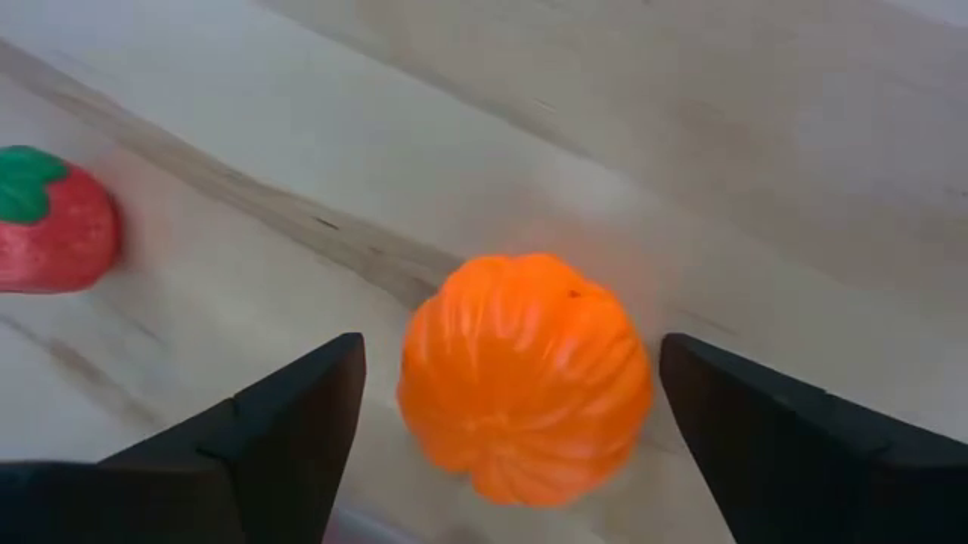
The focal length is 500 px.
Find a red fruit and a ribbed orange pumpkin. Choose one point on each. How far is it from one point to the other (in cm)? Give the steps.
Red fruit: at (58, 218), depth ≈ 13.9 cm
Ribbed orange pumpkin: at (525, 386), depth ≈ 8.9 cm
Gap across the image ≈ 13.4 cm
Depth gap = 13.9 - 8.9 = 5.0 cm
Total distance = sqrt(gap across the image^2 + depth gap^2) = sqrt(13.4^2 + 5.0^2) = 14.3 cm
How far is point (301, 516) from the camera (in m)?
0.07
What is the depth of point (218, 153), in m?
0.14
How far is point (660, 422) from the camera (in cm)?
11.9
